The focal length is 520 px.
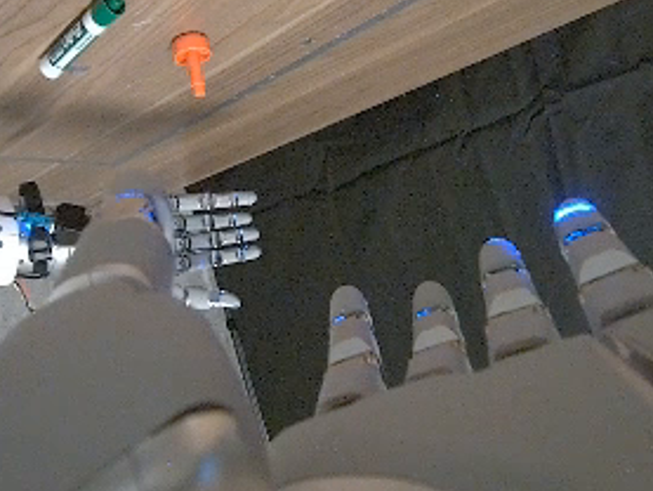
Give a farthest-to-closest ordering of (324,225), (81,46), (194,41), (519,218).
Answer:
(324,225)
(519,218)
(194,41)
(81,46)

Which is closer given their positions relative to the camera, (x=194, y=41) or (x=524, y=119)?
(x=194, y=41)

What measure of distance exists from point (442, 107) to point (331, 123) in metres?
0.192

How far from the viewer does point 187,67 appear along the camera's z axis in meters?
0.553

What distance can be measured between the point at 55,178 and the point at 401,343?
25.01 inches

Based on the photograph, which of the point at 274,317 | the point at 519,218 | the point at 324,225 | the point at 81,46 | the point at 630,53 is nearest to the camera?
the point at 81,46

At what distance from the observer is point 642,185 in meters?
0.742

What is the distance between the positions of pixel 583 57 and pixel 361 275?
46.2cm

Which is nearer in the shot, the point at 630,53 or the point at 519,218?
the point at 630,53

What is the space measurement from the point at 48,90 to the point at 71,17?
12.4 cm

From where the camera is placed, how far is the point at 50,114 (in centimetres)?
54.7

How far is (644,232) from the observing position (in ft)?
2.474

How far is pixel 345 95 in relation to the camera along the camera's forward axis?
840 millimetres

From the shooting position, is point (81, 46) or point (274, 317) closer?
point (81, 46)

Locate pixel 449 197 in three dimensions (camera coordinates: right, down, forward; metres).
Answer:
(0.193, -0.071, 0.856)

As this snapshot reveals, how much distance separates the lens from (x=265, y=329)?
3.629 feet

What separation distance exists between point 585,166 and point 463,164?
0.546 feet

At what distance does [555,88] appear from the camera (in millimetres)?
753

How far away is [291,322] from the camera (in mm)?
1068

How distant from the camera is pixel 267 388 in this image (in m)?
1.144

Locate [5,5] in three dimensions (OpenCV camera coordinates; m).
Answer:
(-0.236, -0.162, 0.366)

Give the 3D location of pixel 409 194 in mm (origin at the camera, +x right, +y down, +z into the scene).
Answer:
(134, -78, 884)

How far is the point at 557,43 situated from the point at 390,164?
284mm
